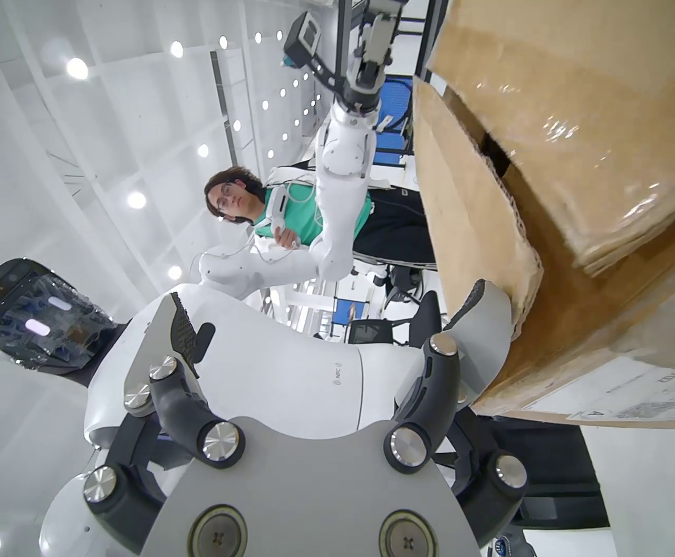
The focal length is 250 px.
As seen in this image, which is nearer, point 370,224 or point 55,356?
point 55,356

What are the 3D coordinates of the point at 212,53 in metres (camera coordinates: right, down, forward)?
(-1.730, -3.476, 3.774)

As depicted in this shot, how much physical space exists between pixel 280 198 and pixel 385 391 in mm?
877

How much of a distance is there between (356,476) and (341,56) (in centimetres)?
137.5

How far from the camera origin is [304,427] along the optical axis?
0.375 metres

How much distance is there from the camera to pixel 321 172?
505 millimetres

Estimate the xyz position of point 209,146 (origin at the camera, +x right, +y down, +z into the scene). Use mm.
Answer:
(-1919, -2136, 4204)

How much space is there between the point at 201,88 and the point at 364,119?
15.508 ft

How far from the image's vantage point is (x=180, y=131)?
3.702 m

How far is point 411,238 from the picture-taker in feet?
3.292

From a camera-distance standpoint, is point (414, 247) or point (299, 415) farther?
point (414, 247)

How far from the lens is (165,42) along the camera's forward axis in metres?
3.121

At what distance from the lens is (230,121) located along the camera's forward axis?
445.1cm

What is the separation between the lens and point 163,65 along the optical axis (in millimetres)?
3202

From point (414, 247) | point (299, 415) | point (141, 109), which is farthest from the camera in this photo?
point (141, 109)

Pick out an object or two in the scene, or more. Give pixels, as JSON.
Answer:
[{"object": "clear tape", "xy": [559, 126]}]

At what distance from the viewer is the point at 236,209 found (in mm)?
1104

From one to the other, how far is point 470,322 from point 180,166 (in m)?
4.705
